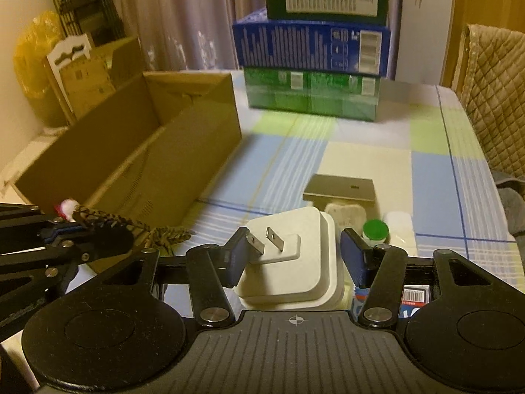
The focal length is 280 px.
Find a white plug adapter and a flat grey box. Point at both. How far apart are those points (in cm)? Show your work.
White plug adapter: at (285, 275), depth ≈ 11.9 cm
Flat grey box: at (341, 189), depth ≈ 35.3 cm
Gap across the image ≈ 6.6 cm
Depth gap = 35.3 − 11.9 = 23.4 cm
Distance = √(gap across the image² + depth gap²) = √(6.6² + 23.4²) = 24.3 cm
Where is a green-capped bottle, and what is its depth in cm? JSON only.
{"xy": [376, 231], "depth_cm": 30.1}
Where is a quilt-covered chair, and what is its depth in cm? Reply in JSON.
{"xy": [520, 111], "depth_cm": 52.8}
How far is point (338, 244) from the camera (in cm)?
13.7
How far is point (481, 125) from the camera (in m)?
0.57
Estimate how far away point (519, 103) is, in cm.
51.9
